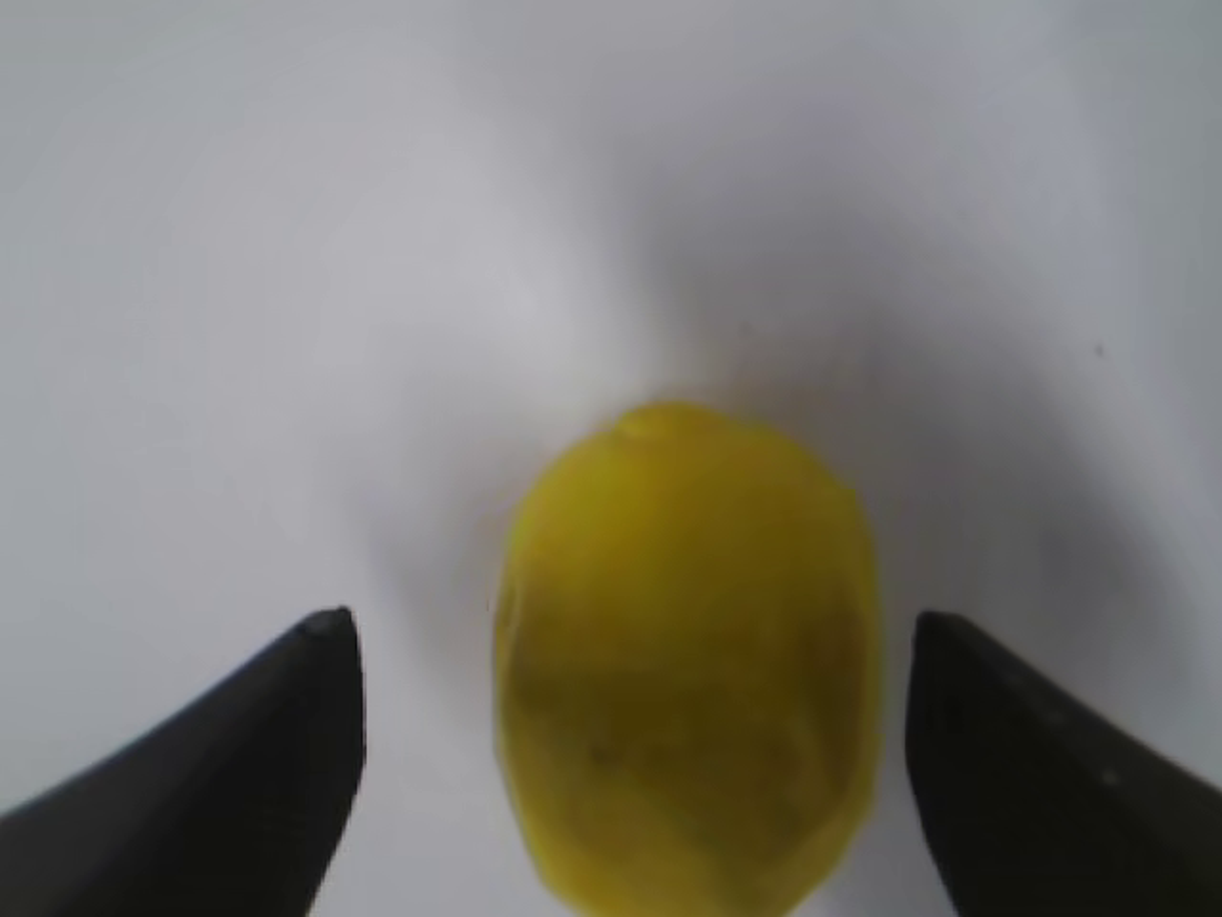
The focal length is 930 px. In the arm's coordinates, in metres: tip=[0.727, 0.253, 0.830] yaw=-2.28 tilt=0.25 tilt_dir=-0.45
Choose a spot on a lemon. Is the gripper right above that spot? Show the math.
Lemon: pixel (684, 660)
Spot straight below the gripper: (633, 685)
Gap right in the picture ≈ 0.006 m
Gap up in the picture ≈ 0.008 m
Picture right, in the arm's axes = (cos(yaw), sin(yaw)) = (cos(-2.28), sin(-2.28)) = (-0.651, -0.759)
Picture up, in the arm's axes = (-sin(yaw), cos(yaw)) = (0.759, -0.651)
Move = gap right × picture right + gap up × picture up = 0.006 × (-0.651, -0.759) + 0.008 × (0.759, -0.651) = (0.002, -0.010) m
Goal = tip + move = (0.727, 0.253) + (0.002, -0.010) = (0.729, 0.243) m
Distance to move = √(0.002² + (-0.010)²) = 0.010 m
Lined up (within 0.02 m)? 0.010 < 0.02, so yes
